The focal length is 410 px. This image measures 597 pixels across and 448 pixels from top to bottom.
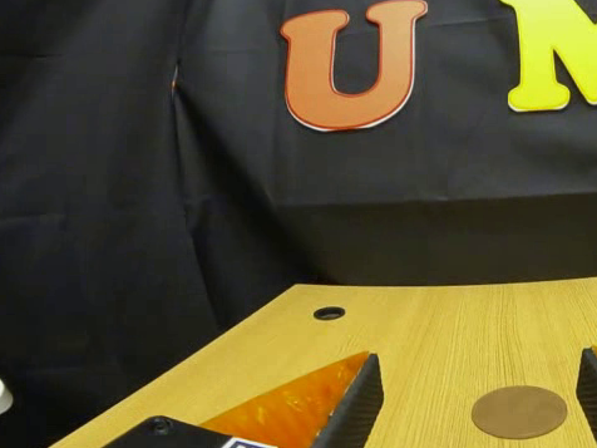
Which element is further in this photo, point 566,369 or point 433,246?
point 433,246

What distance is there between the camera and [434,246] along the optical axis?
0.669 meters

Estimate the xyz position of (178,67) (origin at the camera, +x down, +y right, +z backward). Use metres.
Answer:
(-0.356, -0.295, -0.797)

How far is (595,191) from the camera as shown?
0.520 meters

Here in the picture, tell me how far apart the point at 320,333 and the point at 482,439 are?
12.16 inches

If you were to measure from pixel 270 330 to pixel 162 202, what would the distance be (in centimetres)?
36.8

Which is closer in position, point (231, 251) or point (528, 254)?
point (528, 254)

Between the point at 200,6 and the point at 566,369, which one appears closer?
the point at 566,369

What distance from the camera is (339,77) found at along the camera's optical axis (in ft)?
2.291

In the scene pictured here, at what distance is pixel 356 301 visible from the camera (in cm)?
66.5

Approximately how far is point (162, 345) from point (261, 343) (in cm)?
32.7

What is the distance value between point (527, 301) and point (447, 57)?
1.621 ft

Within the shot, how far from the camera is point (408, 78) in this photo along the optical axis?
644 millimetres

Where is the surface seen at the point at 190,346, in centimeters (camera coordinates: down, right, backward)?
(28.2, -25.3, -79.8)

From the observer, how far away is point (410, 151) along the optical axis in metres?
0.654

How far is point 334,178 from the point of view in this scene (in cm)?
71.6

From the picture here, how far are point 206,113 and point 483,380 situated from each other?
70.9 centimetres

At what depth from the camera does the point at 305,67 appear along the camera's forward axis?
72.5 centimetres

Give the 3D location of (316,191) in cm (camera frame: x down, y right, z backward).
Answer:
(-6.6, 3.3, -73.3)

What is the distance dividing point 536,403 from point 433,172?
45.8 centimetres

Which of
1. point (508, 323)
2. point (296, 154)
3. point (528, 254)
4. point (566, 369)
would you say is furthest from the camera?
point (296, 154)

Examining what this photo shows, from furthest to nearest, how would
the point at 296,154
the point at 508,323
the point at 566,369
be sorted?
the point at 296,154 → the point at 508,323 → the point at 566,369

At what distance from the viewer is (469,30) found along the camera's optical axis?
23.20 inches
